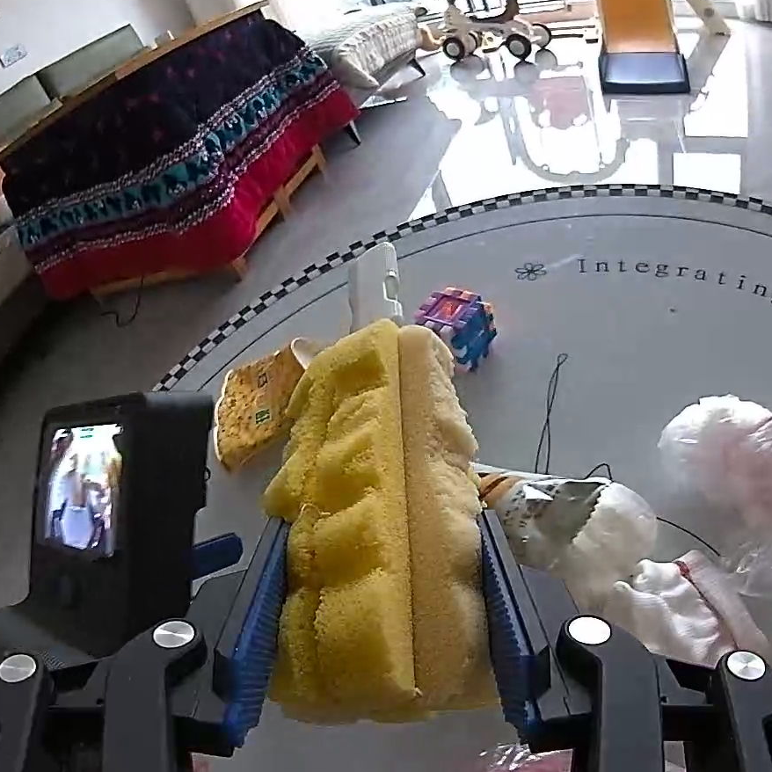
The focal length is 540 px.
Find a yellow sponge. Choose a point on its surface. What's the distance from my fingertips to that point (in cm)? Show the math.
Where the fingertips would meet: at (388, 546), depth ≈ 12.9 cm
Yellow sponge: at (383, 516), depth ≈ 10.6 cm
Forward = object depth − fingertip depth = 10.6 − 12.9 = -2.3 cm
Right of the fingertips ≈ -0.1 cm
Down from the fingertips ≈ -1.3 cm
Total distance = √(forward² + right² + down²) = √((-2.3)² + (-0.1)² + (-1.3)²) = 2.6 cm
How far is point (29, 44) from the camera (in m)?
1.936
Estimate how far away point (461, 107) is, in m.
1.906
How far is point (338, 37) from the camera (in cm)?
165.3
